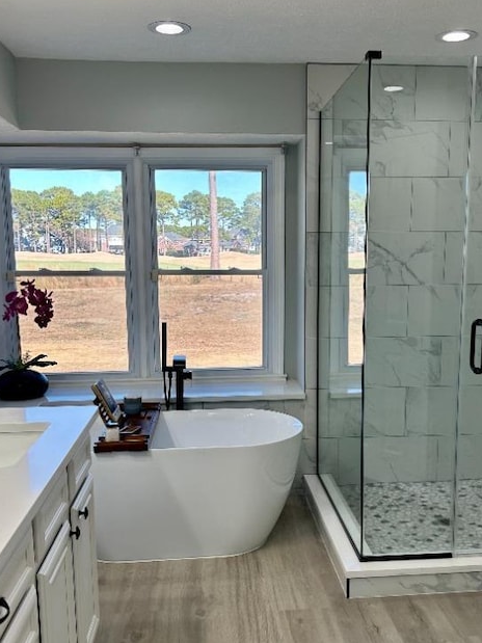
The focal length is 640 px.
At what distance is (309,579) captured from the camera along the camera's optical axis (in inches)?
113

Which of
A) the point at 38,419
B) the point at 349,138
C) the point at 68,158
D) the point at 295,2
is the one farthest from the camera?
the point at 68,158

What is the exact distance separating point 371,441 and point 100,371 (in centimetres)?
178

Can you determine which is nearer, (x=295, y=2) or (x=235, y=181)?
(x=295, y=2)

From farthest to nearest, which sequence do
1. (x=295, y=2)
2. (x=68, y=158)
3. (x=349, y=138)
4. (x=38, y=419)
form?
(x=68, y=158)
(x=349, y=138)
(x=295, y=2)
(x=38, y=419)

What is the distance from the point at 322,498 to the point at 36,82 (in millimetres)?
2702

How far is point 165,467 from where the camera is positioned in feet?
9.63

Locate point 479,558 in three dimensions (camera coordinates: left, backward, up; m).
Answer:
(-1.06, -2.76, -1.06)

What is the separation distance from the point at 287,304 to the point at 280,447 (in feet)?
4.18

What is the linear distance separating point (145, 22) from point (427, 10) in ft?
3.99

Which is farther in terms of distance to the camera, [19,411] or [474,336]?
[474,336]

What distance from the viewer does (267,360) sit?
4142mm

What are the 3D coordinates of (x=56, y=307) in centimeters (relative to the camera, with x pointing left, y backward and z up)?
(114, -407, 8)

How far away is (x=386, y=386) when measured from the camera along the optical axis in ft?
10.9

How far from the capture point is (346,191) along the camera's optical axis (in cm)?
321

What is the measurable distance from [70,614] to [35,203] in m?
2.78

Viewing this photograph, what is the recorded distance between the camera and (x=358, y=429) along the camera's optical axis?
3114 mm

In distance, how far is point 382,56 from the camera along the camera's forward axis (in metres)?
2.93

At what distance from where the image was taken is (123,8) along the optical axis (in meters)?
2.75

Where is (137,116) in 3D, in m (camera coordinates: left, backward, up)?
(0.56, -3.57, 1.11)

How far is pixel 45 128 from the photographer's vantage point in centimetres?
356

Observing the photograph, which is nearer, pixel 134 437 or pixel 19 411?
pixel 19 411

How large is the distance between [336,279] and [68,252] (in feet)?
5.55
